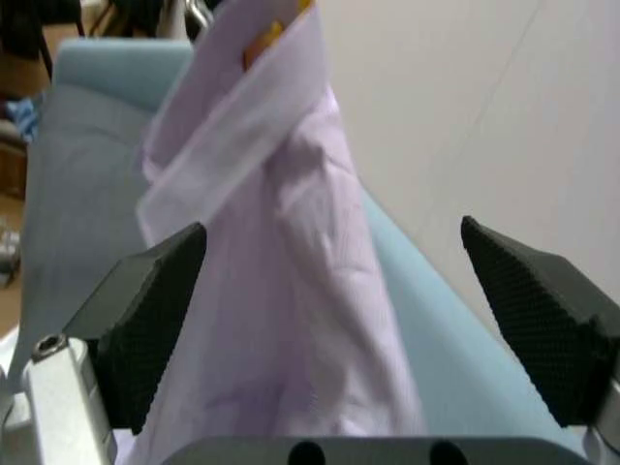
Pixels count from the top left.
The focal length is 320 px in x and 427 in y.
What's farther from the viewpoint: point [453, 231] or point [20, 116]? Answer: point [20, 116]
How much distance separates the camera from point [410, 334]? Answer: 70 centimeters
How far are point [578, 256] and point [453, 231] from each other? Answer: 22 centimeters
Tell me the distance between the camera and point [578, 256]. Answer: 54 centimeters
